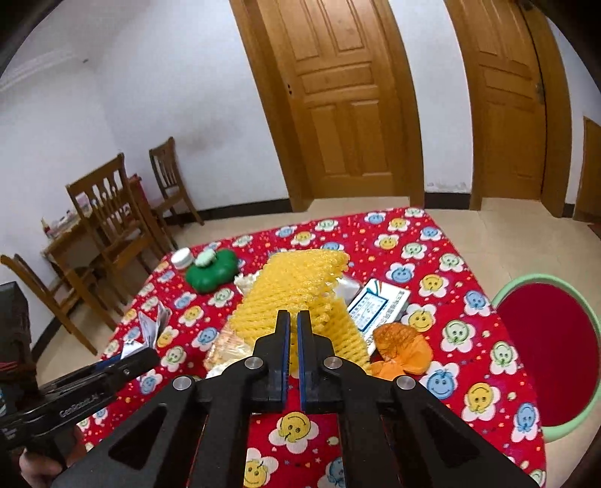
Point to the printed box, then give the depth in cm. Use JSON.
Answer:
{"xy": [379, 304], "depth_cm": 21.6}

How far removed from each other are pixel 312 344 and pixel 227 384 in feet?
0.12

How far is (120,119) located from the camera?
165.8 centimetres

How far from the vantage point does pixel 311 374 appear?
7.3 centimetres

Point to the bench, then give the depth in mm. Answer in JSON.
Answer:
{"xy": [431, 240], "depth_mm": 297}

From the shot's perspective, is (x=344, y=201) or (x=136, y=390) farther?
(x=344, y=201)

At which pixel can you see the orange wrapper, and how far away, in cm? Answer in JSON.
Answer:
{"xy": [399, 349], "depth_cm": 16.4}

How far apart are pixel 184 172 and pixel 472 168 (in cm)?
230.8

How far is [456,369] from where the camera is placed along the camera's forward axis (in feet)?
0.49

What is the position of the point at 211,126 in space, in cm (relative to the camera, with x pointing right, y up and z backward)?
(-65.3, 101.5, -151.9)

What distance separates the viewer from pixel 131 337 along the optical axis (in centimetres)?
28.8

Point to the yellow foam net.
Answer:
(300, 278)

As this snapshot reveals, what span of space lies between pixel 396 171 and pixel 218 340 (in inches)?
65.04

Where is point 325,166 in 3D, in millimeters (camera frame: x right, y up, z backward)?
(231, 692, -1673)

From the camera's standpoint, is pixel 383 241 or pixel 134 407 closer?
pixel 134 407

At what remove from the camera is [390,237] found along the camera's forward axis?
331 mm

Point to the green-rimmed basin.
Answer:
[551,360]

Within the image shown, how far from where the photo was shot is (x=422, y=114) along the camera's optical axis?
1.01 m

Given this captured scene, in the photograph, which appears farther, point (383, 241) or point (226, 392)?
point (383, 241)

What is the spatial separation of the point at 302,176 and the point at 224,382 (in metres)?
1.78

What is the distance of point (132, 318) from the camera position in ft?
1.07

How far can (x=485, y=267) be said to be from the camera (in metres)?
0.86
